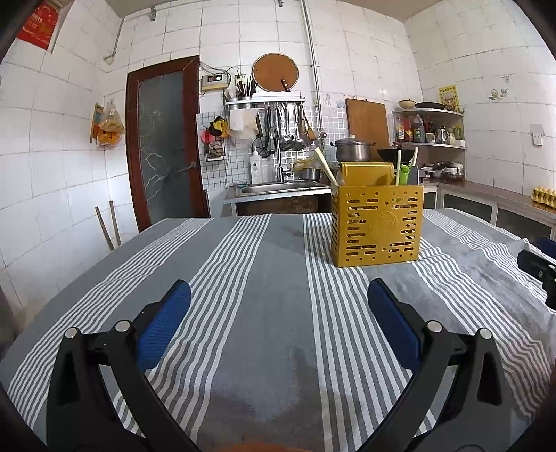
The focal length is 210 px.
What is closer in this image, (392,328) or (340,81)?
(392,328)

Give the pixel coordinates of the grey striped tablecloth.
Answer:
[271, 278]

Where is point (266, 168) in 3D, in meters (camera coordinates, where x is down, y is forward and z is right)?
(-0.392, 1.552, -0.083)

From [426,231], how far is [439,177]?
1583 millimetres

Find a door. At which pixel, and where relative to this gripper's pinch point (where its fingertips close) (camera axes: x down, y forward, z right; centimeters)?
(163,143), offset (-64.8, 129.1, -88.4)

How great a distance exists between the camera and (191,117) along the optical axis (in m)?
1.399

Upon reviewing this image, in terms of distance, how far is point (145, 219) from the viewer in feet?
5.046

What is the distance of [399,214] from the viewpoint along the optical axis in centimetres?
30.1

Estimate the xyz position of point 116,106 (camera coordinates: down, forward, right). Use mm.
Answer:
(-958, 1208, -1337)

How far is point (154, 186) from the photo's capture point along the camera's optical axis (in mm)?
1497

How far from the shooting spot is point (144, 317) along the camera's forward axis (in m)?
0.070

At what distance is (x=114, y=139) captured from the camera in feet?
4.097

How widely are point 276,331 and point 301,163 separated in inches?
58.75

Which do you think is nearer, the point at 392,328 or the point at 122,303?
the point at 392,328

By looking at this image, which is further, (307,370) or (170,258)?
(170,258)

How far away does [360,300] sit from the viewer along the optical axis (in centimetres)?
24.2

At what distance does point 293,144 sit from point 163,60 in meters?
1.333

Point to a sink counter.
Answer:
(281, 190)

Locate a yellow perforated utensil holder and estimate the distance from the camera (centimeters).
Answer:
(377, 225), 30.9 centimeters

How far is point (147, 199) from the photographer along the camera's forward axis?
4.958 feet

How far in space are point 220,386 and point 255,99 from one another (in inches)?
63.48
